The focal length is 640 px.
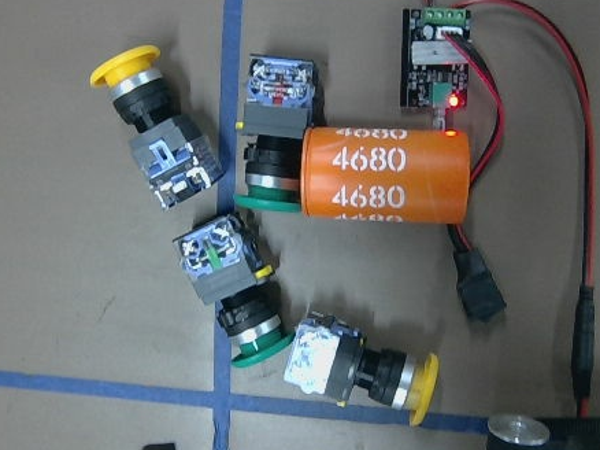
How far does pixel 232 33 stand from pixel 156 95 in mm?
57

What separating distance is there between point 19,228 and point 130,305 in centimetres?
7.9

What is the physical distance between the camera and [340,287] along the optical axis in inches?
14.05

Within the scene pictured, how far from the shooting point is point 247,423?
374 mm

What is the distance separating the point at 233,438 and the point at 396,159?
0.637 ft

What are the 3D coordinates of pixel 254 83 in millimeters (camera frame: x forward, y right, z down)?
(320, -23, -71)

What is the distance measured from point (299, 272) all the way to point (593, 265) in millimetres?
160

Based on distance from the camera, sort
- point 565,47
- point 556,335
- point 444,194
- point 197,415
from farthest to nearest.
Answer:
point 197,415 → point 556,335 → point 565,47 → point 444,194

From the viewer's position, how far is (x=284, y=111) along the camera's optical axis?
0.319 m

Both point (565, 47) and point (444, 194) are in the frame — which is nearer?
point (444, 194)

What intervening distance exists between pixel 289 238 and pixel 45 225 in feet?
0.469

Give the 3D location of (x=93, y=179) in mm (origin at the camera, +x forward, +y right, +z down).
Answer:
(367, -118, -26)

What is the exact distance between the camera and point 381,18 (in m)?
0.335

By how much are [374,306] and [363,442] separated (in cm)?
8.1

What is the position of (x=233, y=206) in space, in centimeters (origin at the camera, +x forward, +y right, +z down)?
(35.9, -3.7, -1.0)

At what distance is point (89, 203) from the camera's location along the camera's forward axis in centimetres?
36.9

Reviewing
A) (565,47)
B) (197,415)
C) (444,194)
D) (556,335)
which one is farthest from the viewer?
(197,415)

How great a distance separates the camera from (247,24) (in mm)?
344

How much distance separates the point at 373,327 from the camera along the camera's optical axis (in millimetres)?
357

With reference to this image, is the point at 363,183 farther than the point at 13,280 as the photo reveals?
No

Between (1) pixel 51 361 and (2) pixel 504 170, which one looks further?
(1) pixel 51 361

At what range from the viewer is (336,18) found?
1.109 ft

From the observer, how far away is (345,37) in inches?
13.33
